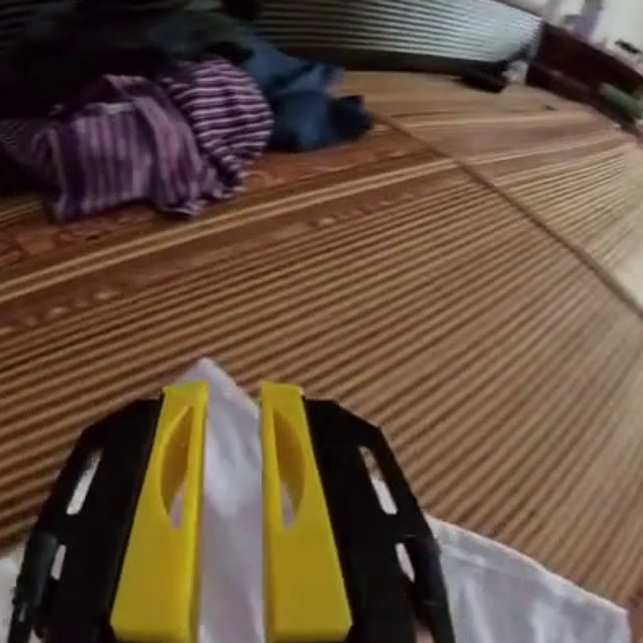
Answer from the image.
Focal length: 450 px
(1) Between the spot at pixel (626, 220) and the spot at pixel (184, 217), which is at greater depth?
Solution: the spot at pixel (626, 220)
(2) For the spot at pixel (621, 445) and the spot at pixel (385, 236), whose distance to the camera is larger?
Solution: the spot at pixel (385, 236)
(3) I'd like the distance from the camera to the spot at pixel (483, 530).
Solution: 340mm
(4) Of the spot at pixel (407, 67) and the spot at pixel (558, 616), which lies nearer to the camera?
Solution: the spot at pixel (558, 616)
